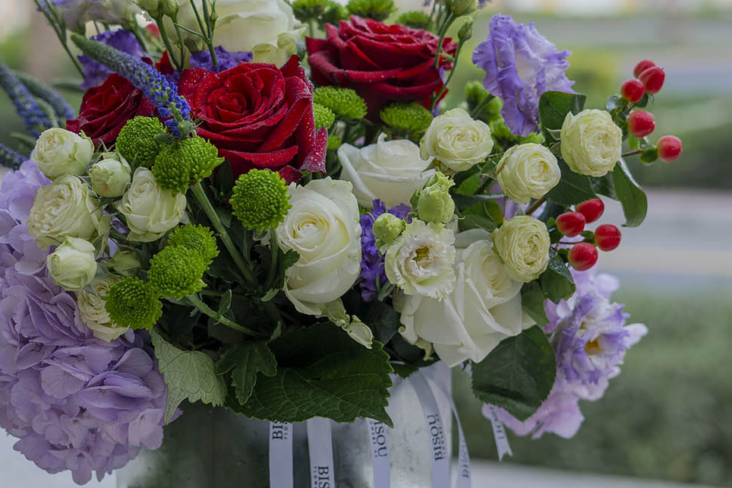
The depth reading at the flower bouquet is 1009 mm.
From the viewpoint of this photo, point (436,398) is 1115 mm away.
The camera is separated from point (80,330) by 1006 mm.
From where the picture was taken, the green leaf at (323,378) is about 1031 mm away.
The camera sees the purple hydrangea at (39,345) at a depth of 1012 mm.
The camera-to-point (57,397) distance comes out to 999 mm.
